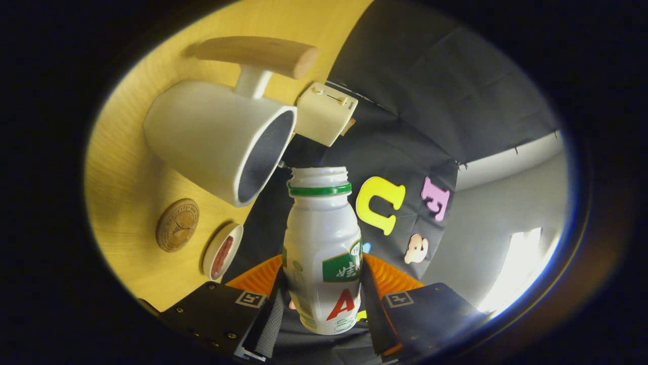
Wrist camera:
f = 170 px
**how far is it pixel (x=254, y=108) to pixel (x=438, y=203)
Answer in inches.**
~59.1 inches

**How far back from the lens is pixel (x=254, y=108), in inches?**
~2.5 inches

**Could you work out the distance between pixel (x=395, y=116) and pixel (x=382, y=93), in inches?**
~12.0 inches

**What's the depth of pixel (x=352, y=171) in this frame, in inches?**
~37.5 inches

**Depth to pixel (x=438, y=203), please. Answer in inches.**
~46.8 inches

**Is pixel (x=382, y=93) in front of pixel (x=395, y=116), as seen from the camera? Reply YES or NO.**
YES

